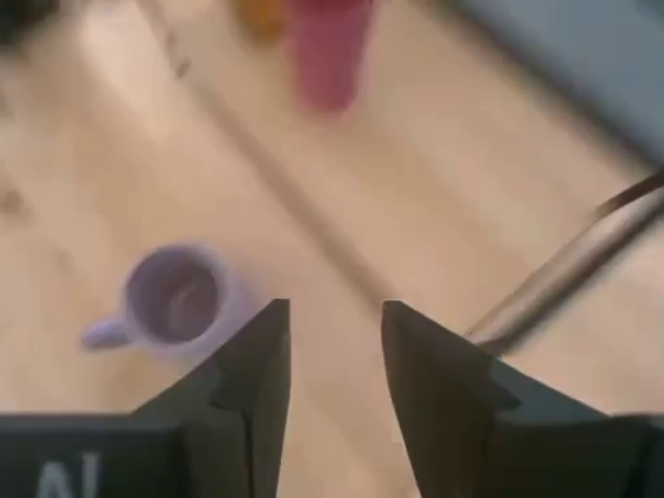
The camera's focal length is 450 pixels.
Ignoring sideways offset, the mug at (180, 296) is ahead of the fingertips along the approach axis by 28.7 cm.
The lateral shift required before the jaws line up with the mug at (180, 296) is 12.4 cm left.
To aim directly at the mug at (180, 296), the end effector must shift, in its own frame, down.
